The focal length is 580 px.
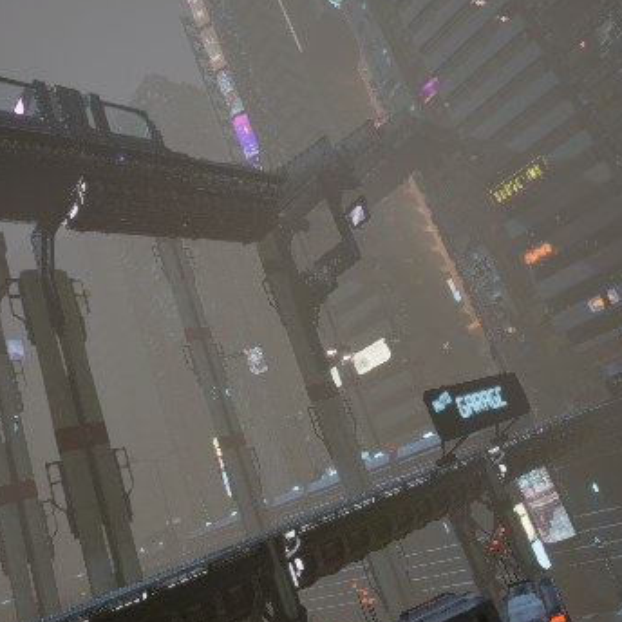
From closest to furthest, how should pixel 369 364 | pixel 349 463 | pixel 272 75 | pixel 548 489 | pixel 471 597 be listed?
pixel 471 597, pixel 349 463, pixel 548 489, pixel 369 364, pixel 272 75

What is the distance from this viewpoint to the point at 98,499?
984 inches

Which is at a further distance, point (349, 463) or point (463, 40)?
point (463, 40)

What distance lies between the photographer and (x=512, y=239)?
5322 cm

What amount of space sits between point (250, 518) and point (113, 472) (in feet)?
58.9

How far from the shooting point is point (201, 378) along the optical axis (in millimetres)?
44613

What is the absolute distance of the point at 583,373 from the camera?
49356 mm

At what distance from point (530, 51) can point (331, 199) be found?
25.4 metres

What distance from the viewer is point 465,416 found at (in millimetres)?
23375

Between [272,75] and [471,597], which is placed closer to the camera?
[471,597]

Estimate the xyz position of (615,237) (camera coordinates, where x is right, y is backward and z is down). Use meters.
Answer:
(23.34, -44.65, -5.55)

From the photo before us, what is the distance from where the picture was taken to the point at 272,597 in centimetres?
1743

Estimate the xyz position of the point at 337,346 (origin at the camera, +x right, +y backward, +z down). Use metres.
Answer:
(2.06, -46.01, 2.87)

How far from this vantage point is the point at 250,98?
77.1 meters

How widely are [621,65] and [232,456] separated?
137 ft

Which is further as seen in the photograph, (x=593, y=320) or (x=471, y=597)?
(x=593, y=320)

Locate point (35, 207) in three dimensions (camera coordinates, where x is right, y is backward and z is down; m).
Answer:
(-12.80, -26.93, -4.78)

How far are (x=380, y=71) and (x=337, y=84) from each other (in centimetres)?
1944

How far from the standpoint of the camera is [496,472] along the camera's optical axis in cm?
2797

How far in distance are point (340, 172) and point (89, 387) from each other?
21.0 meters

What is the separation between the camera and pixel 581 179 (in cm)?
4600

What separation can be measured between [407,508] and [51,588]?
2174 cm

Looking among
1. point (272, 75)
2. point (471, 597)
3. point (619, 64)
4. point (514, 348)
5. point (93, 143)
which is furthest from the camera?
point (272, 75)
